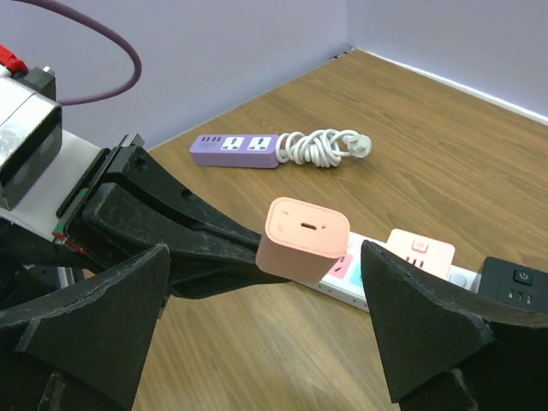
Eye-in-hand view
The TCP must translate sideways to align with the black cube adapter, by 204mm to the right.
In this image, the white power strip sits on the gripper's right.
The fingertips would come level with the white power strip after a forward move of 91mm.
